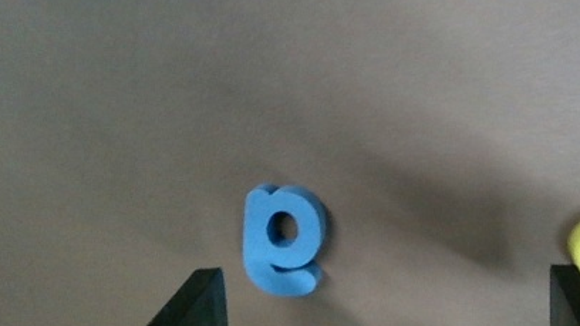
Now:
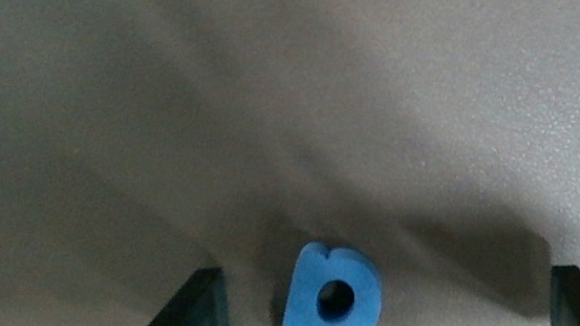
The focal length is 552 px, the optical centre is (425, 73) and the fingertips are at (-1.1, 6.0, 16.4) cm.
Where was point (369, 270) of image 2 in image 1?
[308, 201]
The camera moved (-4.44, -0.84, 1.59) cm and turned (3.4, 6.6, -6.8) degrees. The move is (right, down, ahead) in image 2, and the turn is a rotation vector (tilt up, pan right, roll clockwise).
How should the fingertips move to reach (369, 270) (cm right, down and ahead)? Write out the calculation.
Same point in image 1: (308, 201)
Lens distortion: small
Without the rotation = (308, 201) rotated by (-3.4, -6.6, 6.8) degrees = (220, 221)
Shift in x = 220 - 369 = -149 px
Pixels from centre = 220 - 425 = -205 px
Depth = (focal length * move right - pixels from centre * move ahead) / shift = (552 * (-4.44) - (-205) * 1.59) / (-149) = (-2450.88 - (-325.95)) / (-149) = -2124.93 / (-149) = 14.3 cm
Right of the camera = (x - centre x) * depth / focal length = (369 - 425) * 14.3 / 552 = -1.5 cm
Down from the camera = (y - centre y) * depth / focal length = (270 - 73) * 14.3 / 552 = 5.1 cm
From the fingertips = (right, down, depth) - fingertips = (-1.5, 5.1, 14.3) - (-1.1, 6.0, 16.4) = (-0.4, -0.9, -2.1) cm
Would closing now pinch that exact spot? maybe
